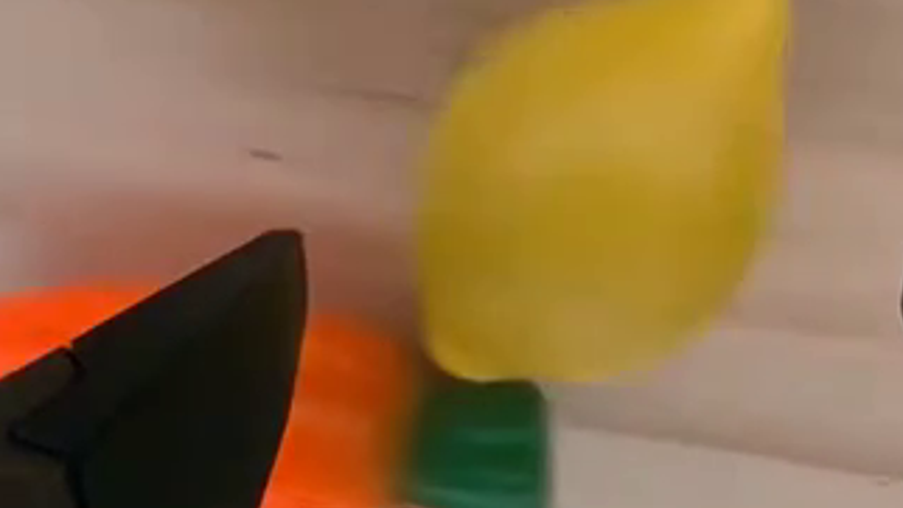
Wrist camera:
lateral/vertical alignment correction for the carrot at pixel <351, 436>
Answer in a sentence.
It needs 3.2 centimetres left and 2.7 centimetres down.
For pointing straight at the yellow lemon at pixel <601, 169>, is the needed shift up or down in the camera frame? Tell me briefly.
Up from the camera's view.
